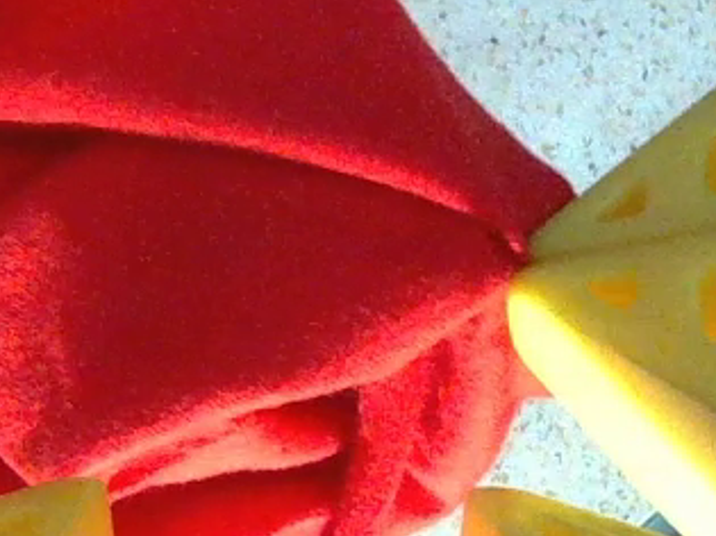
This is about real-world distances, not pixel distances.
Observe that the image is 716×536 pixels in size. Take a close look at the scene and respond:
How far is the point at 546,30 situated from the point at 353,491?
0.166m

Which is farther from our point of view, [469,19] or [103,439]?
[469,19]

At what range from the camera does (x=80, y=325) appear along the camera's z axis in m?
0.112

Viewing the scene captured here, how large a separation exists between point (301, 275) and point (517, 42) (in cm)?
16.6

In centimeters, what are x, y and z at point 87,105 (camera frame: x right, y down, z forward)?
(-3.6, -2.1, 11.3)

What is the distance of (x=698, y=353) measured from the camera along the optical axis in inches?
3.50

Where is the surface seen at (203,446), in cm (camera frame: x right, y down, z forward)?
(-2.2, 2.5, 12.5)

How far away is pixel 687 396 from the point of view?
0.087 m

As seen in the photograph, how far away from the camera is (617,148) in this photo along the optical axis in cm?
26.8

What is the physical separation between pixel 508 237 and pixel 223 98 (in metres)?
0.038

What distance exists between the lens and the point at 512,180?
0.108 meters

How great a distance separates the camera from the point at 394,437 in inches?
5.15

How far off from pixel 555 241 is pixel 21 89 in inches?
2.84

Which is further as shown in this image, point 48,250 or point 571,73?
point 571,73

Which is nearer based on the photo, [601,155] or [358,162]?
[358,162]

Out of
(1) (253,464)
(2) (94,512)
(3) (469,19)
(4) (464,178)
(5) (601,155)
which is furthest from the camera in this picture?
(5) (601,155)

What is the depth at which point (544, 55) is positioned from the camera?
255mm

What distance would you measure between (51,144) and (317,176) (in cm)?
4.1

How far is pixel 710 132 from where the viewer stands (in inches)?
4.10

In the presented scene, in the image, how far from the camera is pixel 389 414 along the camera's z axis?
0.128 meters

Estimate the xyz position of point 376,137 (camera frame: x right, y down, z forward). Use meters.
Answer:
(0.002, -0.016, 0.105)

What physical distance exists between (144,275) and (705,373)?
0.066 m

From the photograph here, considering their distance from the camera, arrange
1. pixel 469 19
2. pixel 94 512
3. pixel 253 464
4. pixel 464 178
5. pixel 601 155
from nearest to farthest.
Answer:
1. pixel 94 512
2. pixel 464 178
3. pixel 253 464
4. pixel 469 19
5. pixel 601 155
